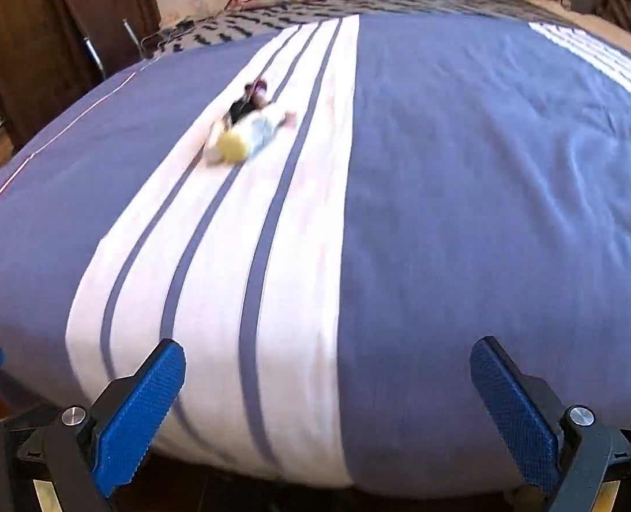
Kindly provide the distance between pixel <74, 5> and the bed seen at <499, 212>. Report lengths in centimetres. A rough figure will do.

About 187 centimetres.

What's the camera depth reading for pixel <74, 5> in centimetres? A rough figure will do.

About 104 centimetres.

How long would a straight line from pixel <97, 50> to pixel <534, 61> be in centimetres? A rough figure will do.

About 174 centimetres.

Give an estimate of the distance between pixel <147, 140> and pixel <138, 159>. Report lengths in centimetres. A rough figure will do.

About 5 centimetres.

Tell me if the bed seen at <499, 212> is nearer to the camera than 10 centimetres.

No.

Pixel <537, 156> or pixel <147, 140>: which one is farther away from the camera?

Pixel <147, 140>.

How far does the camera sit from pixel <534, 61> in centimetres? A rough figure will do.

About 43 centimetres.

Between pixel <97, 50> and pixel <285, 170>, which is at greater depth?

Pixel <97, 50>.

